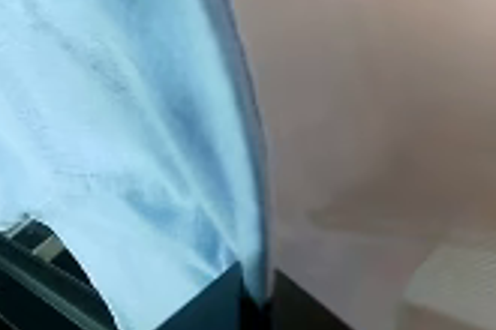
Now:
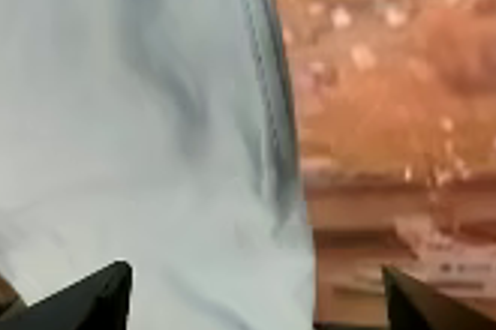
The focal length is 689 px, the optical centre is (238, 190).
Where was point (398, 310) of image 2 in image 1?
on the gripper
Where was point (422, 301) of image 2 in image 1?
on the gripper
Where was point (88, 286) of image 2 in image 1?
on the gripper
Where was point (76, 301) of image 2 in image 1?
on the gripper
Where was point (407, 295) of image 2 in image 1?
on the gripper
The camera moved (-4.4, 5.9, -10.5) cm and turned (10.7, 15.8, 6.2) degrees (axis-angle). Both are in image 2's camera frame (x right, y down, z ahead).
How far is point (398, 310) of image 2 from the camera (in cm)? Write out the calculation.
Same point in image 1: it moves with the camera, so can't triangulate
Estimated depth ≈ 19.1 cm
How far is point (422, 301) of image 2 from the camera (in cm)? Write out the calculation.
Same point in image 1: it moves with the camera, so can't triangulate
Estimated depth ≈ 17.2 cm
